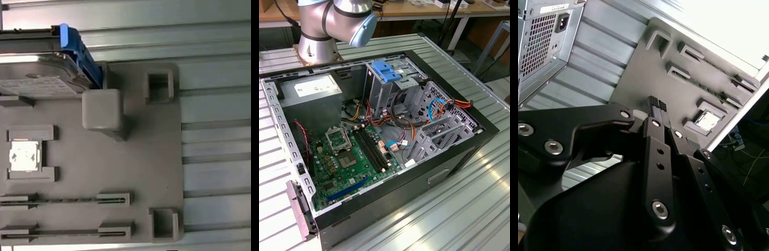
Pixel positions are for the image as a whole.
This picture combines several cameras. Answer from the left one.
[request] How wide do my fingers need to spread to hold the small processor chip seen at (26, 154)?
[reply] approx. 1.3 in
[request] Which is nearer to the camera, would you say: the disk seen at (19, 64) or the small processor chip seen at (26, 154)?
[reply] the disk
